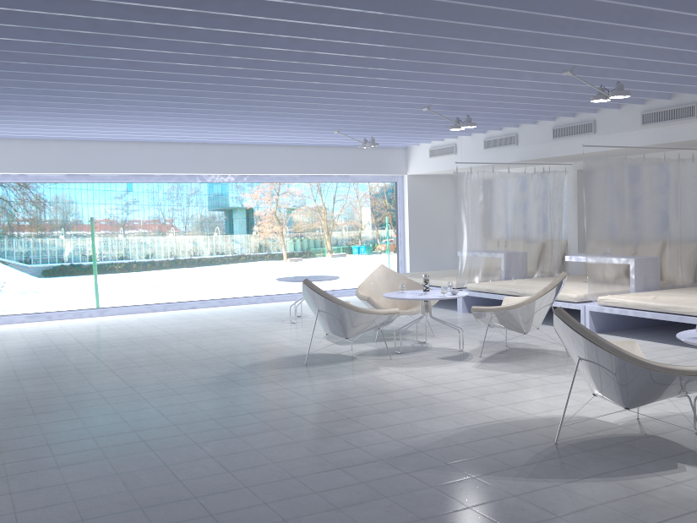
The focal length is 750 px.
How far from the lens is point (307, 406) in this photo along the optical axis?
5.12 meters

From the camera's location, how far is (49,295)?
38.6 feet

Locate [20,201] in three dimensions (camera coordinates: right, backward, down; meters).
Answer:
(-5.04, -11.54, -0.92)

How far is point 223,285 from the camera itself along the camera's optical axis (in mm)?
13102

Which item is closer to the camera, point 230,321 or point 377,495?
point 377,495

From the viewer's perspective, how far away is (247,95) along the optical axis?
23.8 feet

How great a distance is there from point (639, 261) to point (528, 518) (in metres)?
5.77

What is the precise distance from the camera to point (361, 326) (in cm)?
658

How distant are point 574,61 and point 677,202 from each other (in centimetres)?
335

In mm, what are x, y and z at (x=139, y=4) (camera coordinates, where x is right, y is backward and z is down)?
(-1123, -4030, -1382)

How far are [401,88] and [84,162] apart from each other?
534 cm

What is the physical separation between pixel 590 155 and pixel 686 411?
5479mm

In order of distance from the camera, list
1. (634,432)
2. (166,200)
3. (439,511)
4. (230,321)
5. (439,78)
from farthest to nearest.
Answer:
(166,200)
(230,321)
(439,78)
(634,432)
(439,511)

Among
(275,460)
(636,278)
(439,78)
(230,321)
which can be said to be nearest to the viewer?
(275,460)

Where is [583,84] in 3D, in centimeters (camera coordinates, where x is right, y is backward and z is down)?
(218, -694, -165)

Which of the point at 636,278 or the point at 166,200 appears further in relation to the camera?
the point at 166,200

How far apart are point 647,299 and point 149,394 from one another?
4.80 m

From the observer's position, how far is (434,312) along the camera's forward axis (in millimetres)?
10028

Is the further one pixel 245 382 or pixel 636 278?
pixel 636 278

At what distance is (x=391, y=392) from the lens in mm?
5474

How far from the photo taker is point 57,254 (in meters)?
11.8

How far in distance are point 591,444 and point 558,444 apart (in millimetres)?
181

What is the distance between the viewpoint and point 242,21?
465cm
